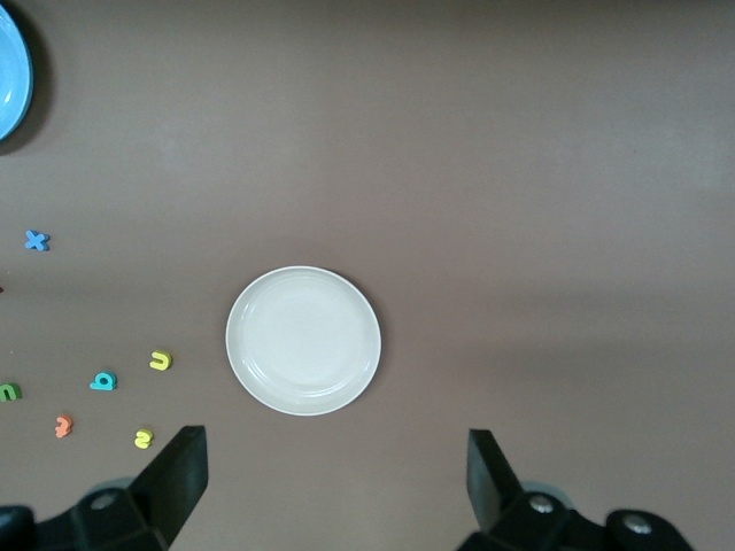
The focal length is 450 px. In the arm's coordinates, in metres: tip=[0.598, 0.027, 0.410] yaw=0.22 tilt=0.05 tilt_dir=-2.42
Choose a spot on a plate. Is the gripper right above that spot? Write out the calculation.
Plate: at (302, 338)
Where the gripper would land: (373, 278)
Error right in the picture ≈ -0.094 m
Error up in the picture ≈ -0.078 m
Picture right, in the arm's axes = (cos(yaw), sin(yaw)) = (cos(0.22), sin(0.22)) = (0.976, 0.218)
Picture up, in the arm's axes = (-sin(yaw), cos(yaw)) = (-0.218, 0.976)
Move = error right × picture right + error up × picture up = -0.094 × (0.976, 0.218) + (-0.078) × (-0.218, 0.976) = (-0.075, -0.097) m
New position = tip + move = (0.598, 0.027) + (-0.075, -0.097) = (0.523, -0.070) m
Distance to move = √((-0.075)² + (-0.097)²) = 0.123 m
Lined up (within 0.02 m)? 0.123 ≥ 0.02, so no
